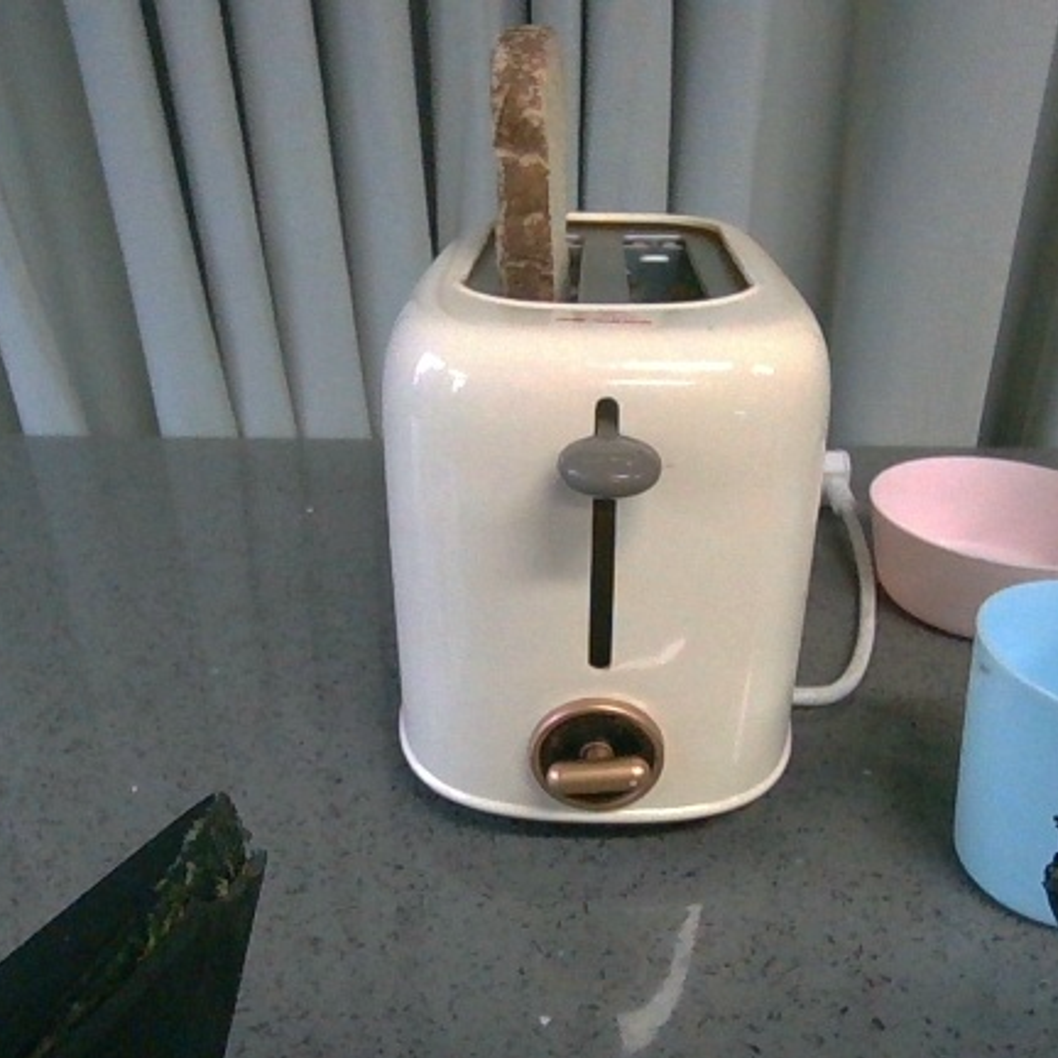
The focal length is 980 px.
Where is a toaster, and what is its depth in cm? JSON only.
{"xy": [606, 451], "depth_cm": 22.5}
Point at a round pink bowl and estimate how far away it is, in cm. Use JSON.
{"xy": [971, 527], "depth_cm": 48.6}
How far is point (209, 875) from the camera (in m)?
0.086
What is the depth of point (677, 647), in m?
0.271
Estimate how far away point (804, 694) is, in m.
0.372
